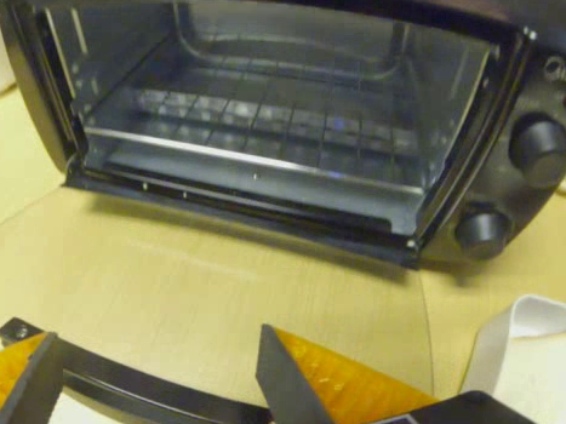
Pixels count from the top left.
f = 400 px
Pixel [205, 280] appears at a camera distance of twenty-seven centimetres.
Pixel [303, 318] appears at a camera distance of twenty-six centimetres.
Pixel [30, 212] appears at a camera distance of twenty-nine centimetres.
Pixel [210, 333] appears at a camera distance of twenty-four centimetres.
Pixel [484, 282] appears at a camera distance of twenty-eight centimetres.
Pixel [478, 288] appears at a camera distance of twenty-eight centimetres.
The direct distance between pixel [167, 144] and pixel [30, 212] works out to fourteen centimetres.
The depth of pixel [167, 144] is twenty-nine centimetres.
